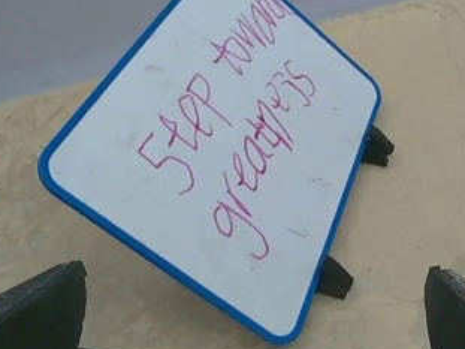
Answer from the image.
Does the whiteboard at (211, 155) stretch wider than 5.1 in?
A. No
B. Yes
B.
